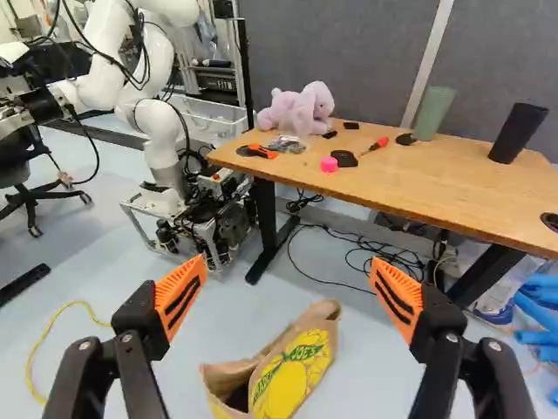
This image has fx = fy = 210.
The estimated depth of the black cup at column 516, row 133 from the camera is 59.6 cm.
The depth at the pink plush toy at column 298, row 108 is 73.5 cm.
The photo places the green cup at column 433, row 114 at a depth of 71.5 cm.
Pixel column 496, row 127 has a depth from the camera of 78.8 cm.
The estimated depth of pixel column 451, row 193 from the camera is 52.6 cm.
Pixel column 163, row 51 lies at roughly 71.5 cm from the camera.
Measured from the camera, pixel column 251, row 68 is 106.6 cm away.
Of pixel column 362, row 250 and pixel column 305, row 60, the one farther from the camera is pixel column 362, row 250.
